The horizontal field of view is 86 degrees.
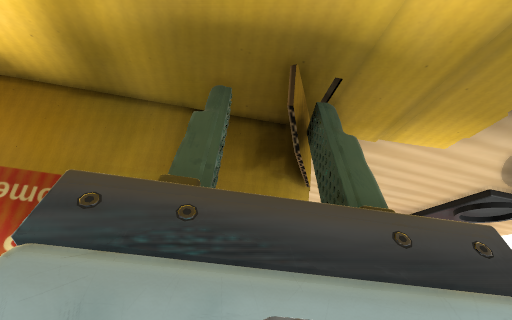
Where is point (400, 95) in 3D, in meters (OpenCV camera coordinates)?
(0.085, -0.038, 0.161)

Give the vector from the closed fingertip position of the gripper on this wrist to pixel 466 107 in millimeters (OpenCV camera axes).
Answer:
(118, -5, 15)

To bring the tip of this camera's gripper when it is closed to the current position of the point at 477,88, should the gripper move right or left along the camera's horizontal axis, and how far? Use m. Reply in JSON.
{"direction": "right", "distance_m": 0.113}

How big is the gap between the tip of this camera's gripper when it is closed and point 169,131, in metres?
0.075

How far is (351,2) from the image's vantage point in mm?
114

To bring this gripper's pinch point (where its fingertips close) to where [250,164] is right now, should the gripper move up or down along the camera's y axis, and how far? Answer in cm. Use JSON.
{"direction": "down", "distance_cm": 3.0}

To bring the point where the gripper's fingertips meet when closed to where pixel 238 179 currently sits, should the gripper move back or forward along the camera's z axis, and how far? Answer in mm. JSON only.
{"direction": "forward", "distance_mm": 30}

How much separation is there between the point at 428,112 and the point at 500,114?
41mm

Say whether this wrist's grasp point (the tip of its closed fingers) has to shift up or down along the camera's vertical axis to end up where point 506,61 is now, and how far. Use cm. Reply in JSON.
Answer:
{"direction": "up", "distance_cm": 2.1}

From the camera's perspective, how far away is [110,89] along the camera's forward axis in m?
0.183

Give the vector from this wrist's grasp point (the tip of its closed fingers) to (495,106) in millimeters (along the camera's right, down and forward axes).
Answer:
(133, -5, 11)

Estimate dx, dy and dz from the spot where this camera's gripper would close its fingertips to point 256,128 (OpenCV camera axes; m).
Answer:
(-0.008, 0.005, 0.045)

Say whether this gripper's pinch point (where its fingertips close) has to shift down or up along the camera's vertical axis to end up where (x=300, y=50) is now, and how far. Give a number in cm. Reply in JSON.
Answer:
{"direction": "up", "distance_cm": 2.8}

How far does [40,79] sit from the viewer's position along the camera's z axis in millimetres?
180

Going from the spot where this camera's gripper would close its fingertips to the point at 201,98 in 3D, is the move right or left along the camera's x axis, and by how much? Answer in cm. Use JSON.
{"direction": "left", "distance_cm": 4.5}

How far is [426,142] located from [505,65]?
0.076 metres

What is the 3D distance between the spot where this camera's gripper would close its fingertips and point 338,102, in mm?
50

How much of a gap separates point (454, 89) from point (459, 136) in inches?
2.19

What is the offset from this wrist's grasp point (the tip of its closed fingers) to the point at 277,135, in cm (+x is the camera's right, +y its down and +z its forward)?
(0.7, 1.0, 4.6)

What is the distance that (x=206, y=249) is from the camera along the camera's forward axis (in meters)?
0.054
